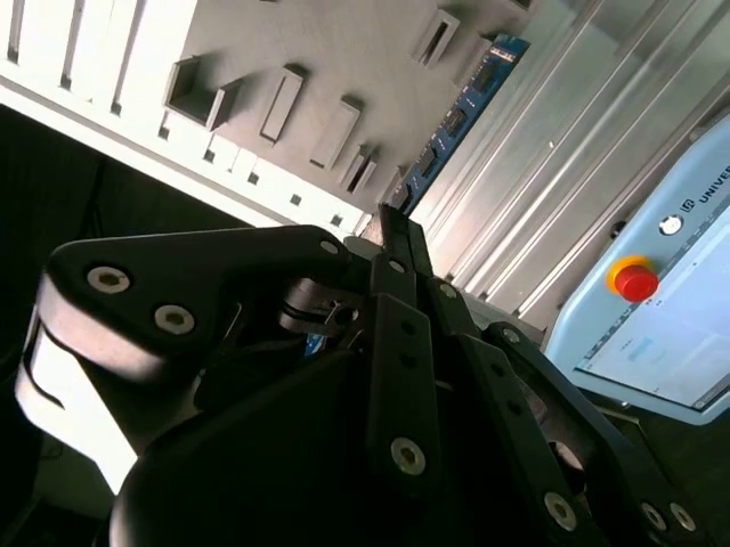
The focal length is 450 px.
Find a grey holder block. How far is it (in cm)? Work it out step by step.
Position in the image: (437, 34)
Endpoints: (423, 32), (447, 46)
Apparent size = sqrt((447 - 423)^2 + (46 - 32)^2) = 28 px
Real size: about 1.8 cm
Depth = focal length * real size / apparent size = 450 * 1.8 / 28 = 28.9 cm
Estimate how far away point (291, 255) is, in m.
0.104
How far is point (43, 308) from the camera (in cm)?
7.2
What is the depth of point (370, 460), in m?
0.065
